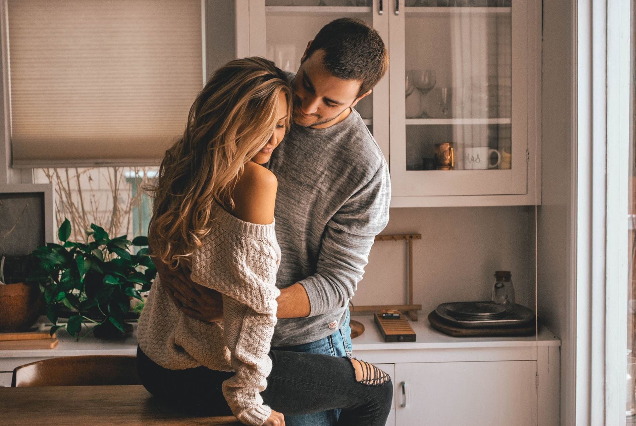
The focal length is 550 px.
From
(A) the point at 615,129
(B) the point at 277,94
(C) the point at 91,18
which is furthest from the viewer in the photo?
(C) the point at 91,18

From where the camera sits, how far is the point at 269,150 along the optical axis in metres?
1.22

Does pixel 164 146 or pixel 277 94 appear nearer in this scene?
pixel 277 94

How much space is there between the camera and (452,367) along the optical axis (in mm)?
2039

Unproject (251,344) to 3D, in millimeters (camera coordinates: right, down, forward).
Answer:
(-124, 244, 1021)

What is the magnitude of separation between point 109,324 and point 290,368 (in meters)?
1.16

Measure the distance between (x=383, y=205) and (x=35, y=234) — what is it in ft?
5.27

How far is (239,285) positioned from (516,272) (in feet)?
5.83

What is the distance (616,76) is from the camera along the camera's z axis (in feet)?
5.88

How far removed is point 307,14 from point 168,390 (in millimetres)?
1466

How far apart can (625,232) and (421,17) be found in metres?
1.05

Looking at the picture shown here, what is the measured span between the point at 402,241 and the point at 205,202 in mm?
1509

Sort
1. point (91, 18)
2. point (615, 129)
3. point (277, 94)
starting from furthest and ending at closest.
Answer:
point (91, 18)
point (615, 129)
point (277, 94)

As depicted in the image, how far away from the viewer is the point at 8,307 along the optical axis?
2008 mm

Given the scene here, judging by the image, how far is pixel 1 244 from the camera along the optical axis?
2301mm

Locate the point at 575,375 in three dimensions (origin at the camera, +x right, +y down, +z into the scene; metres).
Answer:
(0.91, 0.57, 1.94)

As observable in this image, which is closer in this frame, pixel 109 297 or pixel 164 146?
pixel 109 297

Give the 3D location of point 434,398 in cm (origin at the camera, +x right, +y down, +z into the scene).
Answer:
(43, 69, 205)

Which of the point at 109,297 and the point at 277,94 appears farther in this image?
the point at 109,297

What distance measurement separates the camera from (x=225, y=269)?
105cm

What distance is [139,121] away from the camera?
2375 mm

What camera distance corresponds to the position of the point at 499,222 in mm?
2459

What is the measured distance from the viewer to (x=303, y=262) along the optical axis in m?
1.48
